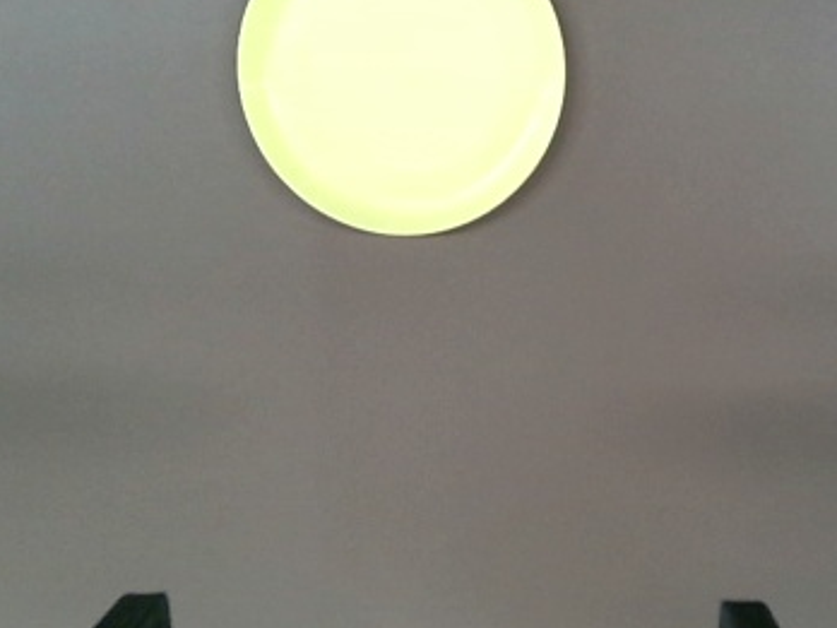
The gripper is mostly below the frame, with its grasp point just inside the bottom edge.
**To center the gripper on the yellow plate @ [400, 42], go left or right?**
Left

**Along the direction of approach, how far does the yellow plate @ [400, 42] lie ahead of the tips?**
15.5 inches

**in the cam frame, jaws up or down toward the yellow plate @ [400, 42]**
Up

